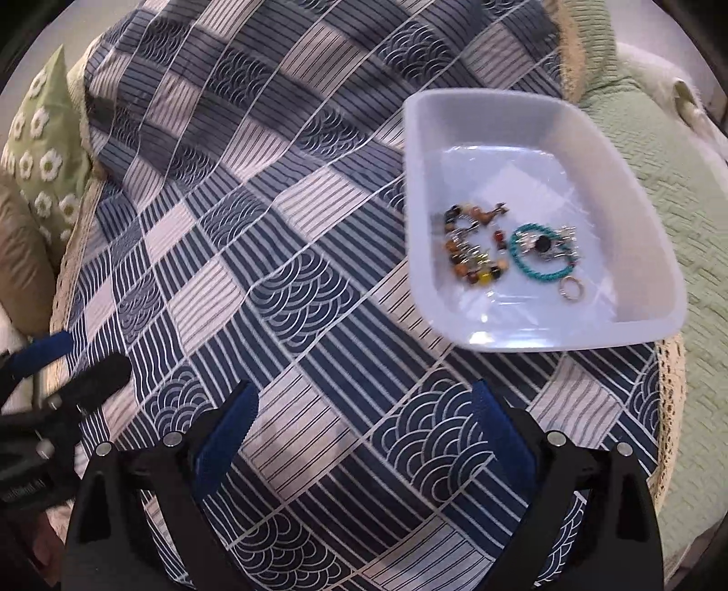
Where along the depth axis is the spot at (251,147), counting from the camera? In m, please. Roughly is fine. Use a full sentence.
The estimated depth of the spot at (251,147) from the camera is 0.30 m.
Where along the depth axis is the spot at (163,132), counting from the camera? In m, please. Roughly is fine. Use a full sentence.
The estimated depth of the spot at (163,132) from the camera is 0.26 m.
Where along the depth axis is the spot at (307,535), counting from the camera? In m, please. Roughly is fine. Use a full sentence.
The estimated depth of the spot at (307,535) from the camera is 0.14 m.
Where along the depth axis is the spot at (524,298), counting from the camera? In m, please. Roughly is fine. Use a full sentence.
The estimated depth of the spot at (524,298) from the camera is 0.19 m.
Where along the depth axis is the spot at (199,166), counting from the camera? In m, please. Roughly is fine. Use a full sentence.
The estimated depth of the spot at (199,166) from the camera is 0.32 m.
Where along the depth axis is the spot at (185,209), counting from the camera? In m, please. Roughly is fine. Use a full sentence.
The estimated depth of the spot at (185,209) from the camera is 0.30 m.
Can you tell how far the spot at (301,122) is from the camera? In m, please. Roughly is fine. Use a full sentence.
The picture puts the spot at (301,122) at a depth of 0.29 m.
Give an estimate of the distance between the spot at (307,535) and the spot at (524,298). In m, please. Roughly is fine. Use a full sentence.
A straight line from the spot at (307,535) to the spot at (524,298) would be 0.24 m long.
